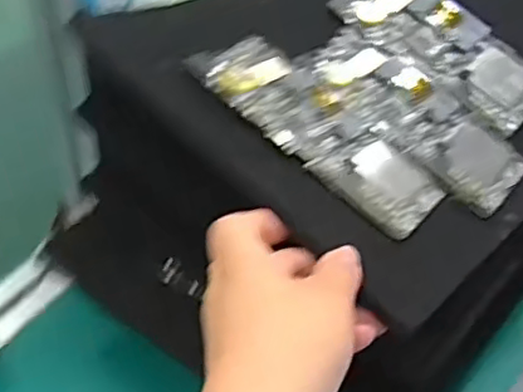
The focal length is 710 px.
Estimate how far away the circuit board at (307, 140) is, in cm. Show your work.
Opposite edges: (201, 53), (415, 230)
Real size: about 16.4 cm
Size in pixels = sqrt((415 - 201)^2 + (230 - 53)^2) = 278 px
Distance from the camera = focal length * real size / size in pixels = 710 * 16.4 / 278 = 41.9 cm
